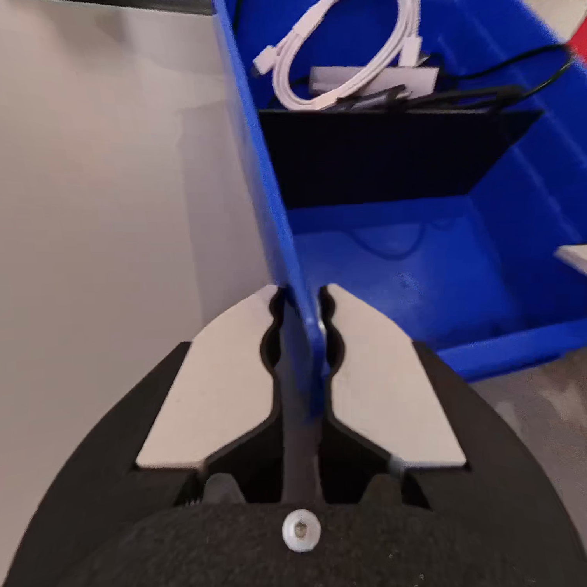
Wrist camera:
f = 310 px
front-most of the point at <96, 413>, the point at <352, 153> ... the point at <96, 413>
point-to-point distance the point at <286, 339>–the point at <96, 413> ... 0.104 meters
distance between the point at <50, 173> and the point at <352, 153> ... 0.205 meters
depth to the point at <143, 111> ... 0.270 meters
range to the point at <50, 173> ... 0.228 meters
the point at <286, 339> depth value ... 0.179 meters
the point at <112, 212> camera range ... 0.220 meters
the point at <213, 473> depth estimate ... 0.061 meters
